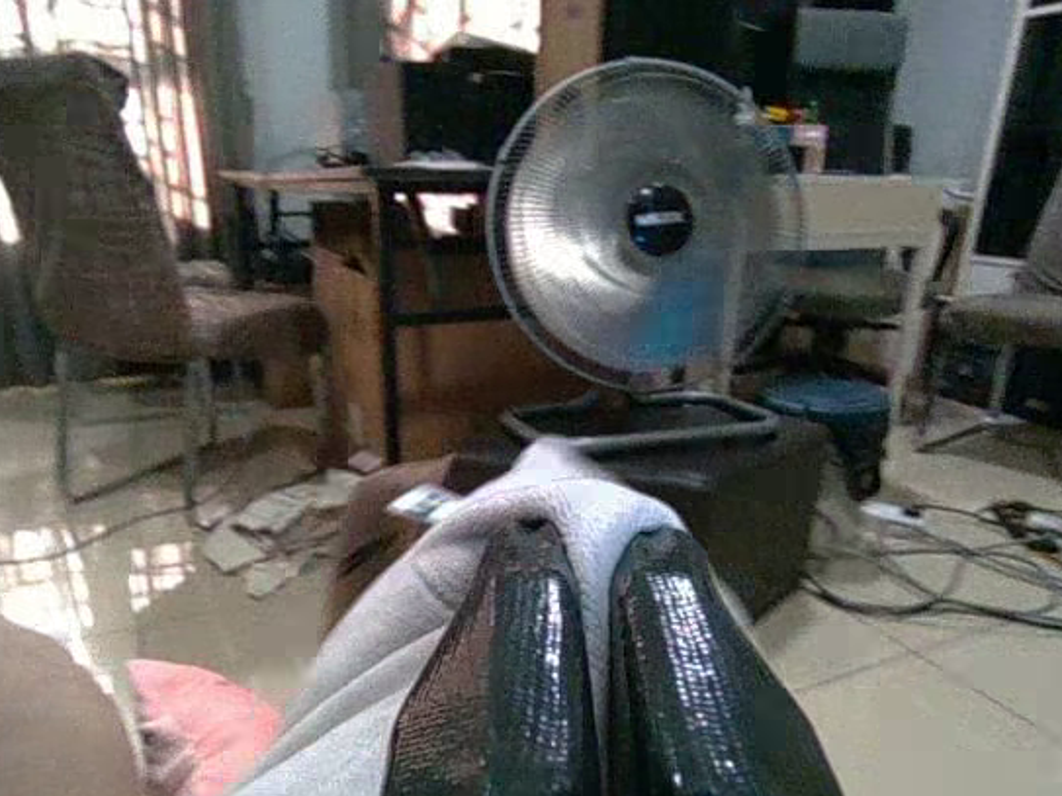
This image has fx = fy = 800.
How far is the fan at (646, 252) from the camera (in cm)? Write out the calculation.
Actual span ~ 43.3 cm
Edge pixels: (494, 265), (800, 239)
Apparent span = sqrt((800 - 494)**2 + (265 - 239)**2) = 307 px
Depth = focal length * actual span / apparent span = 800 * 43.3 / 307 = 112.8 cm
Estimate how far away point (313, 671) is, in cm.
13.4
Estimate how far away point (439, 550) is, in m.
0.11
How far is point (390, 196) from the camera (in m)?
1.14
